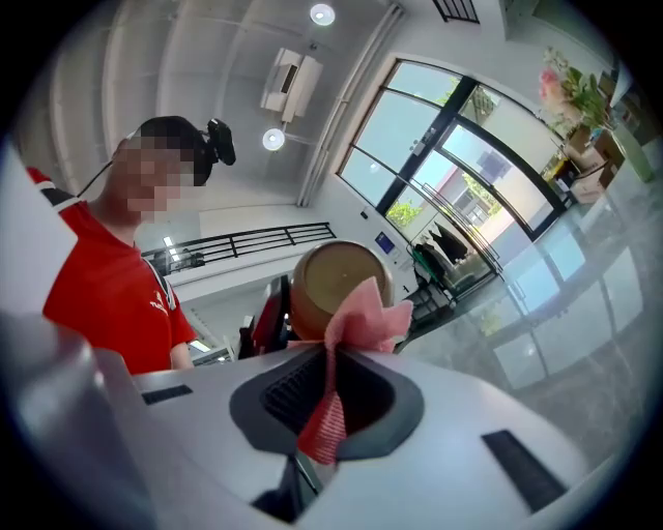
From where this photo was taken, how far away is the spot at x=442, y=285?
2481 mm
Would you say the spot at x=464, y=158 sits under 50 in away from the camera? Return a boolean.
false
